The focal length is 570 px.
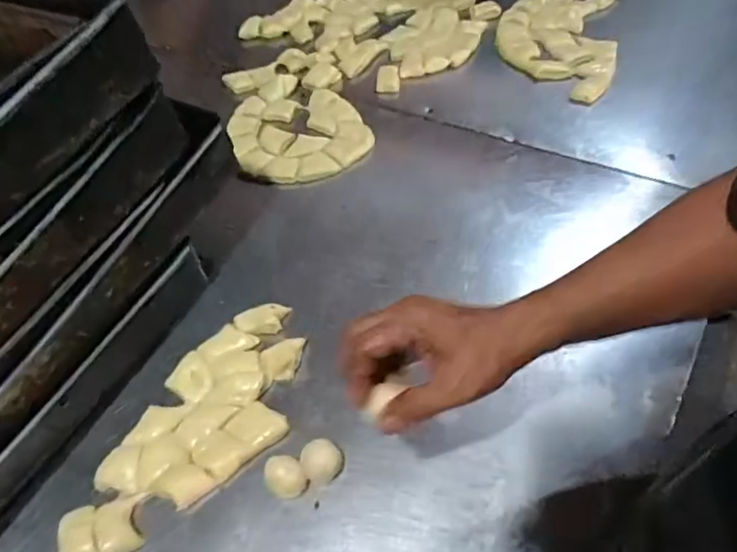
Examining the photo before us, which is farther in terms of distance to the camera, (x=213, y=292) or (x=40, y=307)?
(x=213, y=292)

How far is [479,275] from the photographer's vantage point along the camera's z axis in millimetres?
608

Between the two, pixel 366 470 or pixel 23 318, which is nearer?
pixel 23 318

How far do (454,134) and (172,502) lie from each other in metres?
0.543

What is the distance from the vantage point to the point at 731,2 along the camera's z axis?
117.7 centimetres

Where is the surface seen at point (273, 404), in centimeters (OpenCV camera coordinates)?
(-8.8, 12.1, 53.0)

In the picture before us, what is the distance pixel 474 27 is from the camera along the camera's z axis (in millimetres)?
885

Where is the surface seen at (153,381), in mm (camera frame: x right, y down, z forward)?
(-216, 106, 569)

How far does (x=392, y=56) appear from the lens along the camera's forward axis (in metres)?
0.849

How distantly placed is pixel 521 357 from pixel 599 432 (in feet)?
0.600

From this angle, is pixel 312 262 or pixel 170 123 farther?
pixel 312 262

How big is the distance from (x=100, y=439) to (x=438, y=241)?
1.316ft

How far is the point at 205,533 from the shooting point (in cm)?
46.3

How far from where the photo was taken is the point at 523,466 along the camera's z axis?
47.5cm

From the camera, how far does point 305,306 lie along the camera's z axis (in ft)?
1.961

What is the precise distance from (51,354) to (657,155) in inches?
26.95

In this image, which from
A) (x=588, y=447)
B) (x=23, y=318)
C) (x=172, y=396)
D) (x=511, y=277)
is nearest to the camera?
(x=23, y=318)

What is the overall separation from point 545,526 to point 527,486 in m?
0.033

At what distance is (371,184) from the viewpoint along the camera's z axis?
0.704 meters

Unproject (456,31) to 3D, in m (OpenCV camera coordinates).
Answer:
(0.133, -0.368, 0.877)

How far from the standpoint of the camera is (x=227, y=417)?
52.3cm

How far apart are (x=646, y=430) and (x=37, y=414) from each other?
1.699ft

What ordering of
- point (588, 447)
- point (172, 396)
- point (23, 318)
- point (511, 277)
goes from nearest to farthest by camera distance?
1. point (23, 318)
2. point (588, 447)
3. point (172, 396)
4. point (511, 277)
